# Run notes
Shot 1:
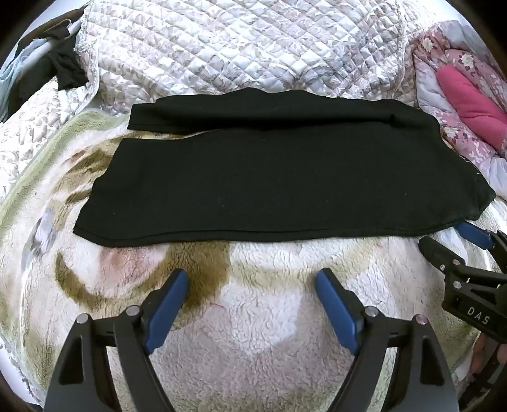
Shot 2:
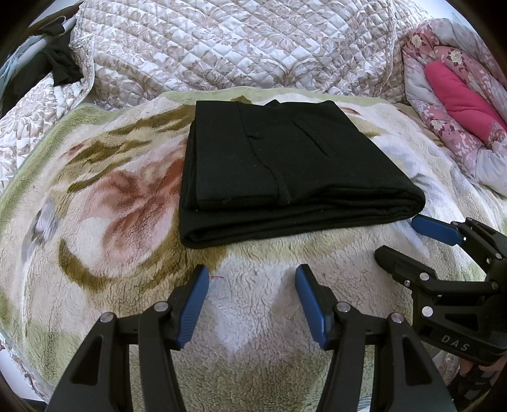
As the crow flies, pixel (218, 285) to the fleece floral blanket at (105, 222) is 14 cm.
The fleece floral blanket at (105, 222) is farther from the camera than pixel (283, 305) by 5 cm.
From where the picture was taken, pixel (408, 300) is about 10 cm away.
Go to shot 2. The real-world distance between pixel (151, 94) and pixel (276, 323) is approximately 48 cm.
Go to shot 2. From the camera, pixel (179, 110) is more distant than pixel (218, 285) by 16 cm.
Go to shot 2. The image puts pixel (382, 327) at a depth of 6 cm.
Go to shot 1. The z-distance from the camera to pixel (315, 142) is 20 cm.
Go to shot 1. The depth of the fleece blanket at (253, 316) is 10 cm.
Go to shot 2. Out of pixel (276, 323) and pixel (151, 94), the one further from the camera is pixel (151, 94).
